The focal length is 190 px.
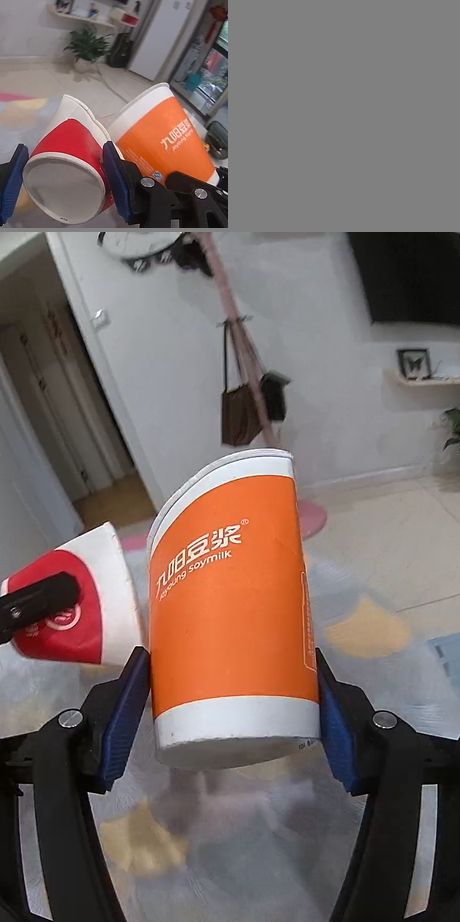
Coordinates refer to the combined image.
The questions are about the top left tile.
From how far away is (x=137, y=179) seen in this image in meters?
0.088

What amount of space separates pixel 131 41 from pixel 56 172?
8.781 feet

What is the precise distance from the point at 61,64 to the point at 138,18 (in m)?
1.164

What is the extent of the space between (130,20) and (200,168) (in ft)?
7.604

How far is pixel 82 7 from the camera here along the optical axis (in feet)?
5.522

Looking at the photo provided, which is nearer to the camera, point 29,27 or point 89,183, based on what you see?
point 89,183

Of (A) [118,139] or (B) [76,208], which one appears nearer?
(B) [76,208]

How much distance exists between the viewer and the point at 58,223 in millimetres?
153

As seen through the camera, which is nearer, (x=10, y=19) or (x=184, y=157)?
(x=184, y=157)

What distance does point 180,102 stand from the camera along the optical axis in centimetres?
289.9

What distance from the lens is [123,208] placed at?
0.252 feet

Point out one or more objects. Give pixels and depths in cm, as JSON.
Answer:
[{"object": "red cup", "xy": [69, 170], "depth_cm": 9.1}]

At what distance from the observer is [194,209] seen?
67 millimetres

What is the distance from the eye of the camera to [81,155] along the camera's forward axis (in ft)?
0.311

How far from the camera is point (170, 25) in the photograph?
7.546ft

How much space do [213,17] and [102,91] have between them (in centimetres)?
332.8

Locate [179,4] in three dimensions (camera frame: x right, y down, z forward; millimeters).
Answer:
(981, -1417, 2127)

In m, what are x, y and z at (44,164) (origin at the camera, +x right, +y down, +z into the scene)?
(-0.035, 0.027, 0.090)
